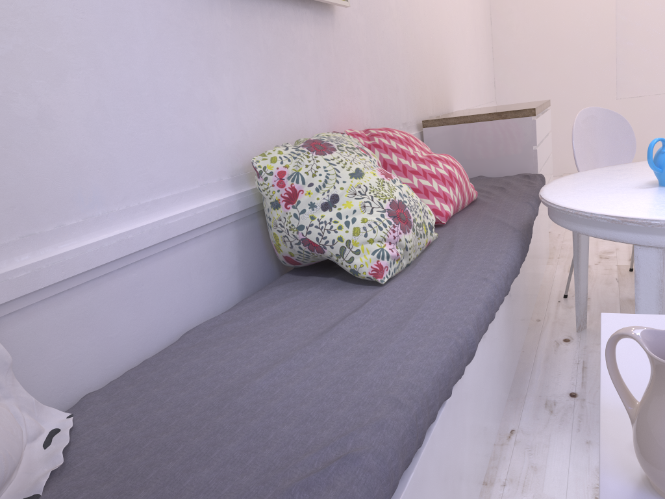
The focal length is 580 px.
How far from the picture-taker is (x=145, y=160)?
1448mm

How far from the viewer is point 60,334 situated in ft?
3.99

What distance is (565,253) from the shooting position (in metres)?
3.34

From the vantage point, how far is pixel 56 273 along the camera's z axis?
3.88ft

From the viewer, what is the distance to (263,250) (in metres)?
1.94

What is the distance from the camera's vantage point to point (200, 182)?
5.40 ft

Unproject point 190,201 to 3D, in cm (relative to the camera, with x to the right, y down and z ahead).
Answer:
(-39, -13, 159)

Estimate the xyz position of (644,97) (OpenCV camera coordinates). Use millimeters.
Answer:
(3019, -1467, 5571)

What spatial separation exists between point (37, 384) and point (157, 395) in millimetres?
246

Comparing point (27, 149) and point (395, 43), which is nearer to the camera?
point (27, 149)

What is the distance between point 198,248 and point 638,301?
1.21 m

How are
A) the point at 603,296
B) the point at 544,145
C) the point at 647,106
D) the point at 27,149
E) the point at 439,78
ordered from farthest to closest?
the point at 647,106 → the point at 439,78 → the point at 544,145 → the point at 603,296 → the point at 27,149

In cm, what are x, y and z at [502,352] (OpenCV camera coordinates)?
(53, 32, 181)

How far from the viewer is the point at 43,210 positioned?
3.88 feet

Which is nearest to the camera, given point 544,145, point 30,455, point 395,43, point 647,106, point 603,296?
point 30,455

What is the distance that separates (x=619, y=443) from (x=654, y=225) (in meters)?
0.99

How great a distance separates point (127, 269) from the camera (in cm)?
139

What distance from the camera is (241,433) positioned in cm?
98

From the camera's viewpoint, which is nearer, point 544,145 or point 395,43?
point 395,43

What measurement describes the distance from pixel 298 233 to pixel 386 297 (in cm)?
36

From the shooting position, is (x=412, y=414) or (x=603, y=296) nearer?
(x=412, y=414)

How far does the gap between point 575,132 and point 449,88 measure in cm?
191

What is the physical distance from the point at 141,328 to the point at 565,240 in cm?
292
